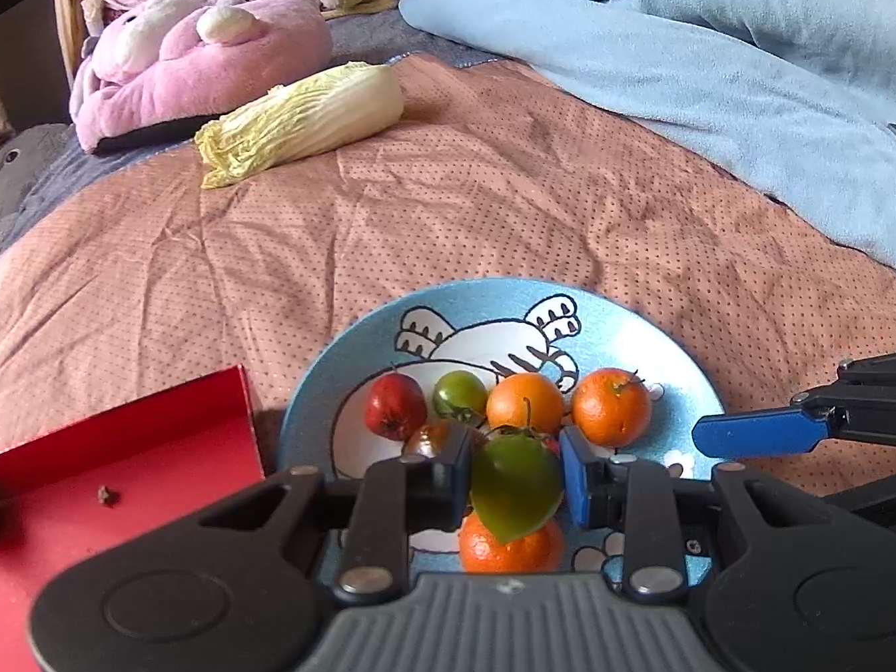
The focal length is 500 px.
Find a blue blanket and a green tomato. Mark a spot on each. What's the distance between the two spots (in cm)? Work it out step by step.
Blue blanket: pixel (777, 62), depth ≈ 40.2 cm
Green tomato: pixel (458, 395), depth ≈ 22.6 cm
Offset in the image plane ≈ 41.6 cm
Depth offset = 40.2 - 22.6 = 17.6 cm
Total distance = sqrt(offset in the image plane^2 + depth offset^2) = sqrt(41.6^2 + 17.6^2) = 45.2 cm
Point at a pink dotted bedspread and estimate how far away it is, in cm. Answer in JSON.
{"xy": [155, 281], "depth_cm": 29.8}
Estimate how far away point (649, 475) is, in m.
0.098
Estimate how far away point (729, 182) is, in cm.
41.3
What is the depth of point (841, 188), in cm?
33.3
